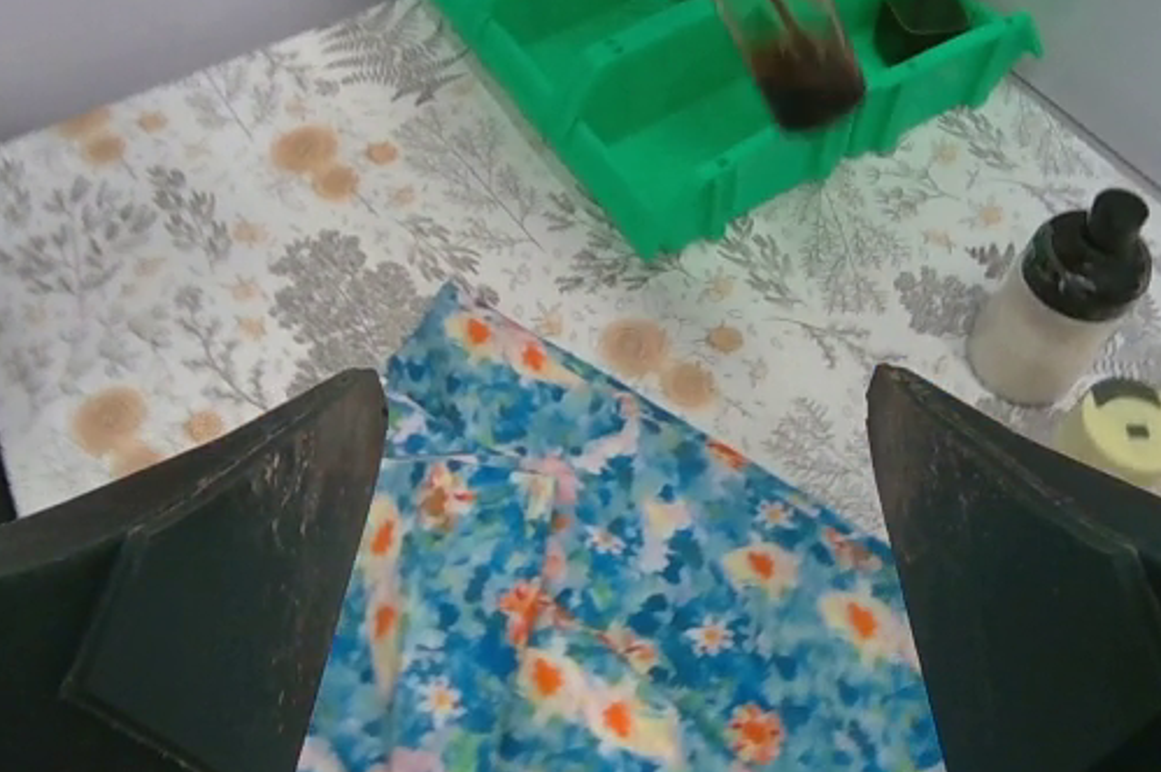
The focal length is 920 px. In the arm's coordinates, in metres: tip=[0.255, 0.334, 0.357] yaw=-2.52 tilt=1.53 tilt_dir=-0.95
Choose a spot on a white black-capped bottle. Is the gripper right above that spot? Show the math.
White black-capped bottle: at (1083, 273)
Spot straight below the gripper: (617, 760)
Offset right in the image ~ 0.228 m
Offset up in the image ~ 0.197 m
Image right, in the arm's axes = (cos(yaw), sin(yaw)) = (cos(-2.52), sin(-2.52)) = (-0.813, -0.582)
Image up, in the arm's axes = (-sin(yaw), cos(yaw)) = (0.582, -0.813)
Move = offset right * image right + offset up * image up = 0.228 * (-0.813, -0.582) + 0.197 * (0.582, -0.813) = (-0.071, -0.293) m
Goal = tip + move = (0.255, 0.334) + (-0.071, -0.293) = (0.184, 0.041) m
Distance to move = sqrt((-0.071)**2 + (-0.293)**2) = 0.301 m
Lined up (within 0.02 m)? 0.301 >= 0.02, so no
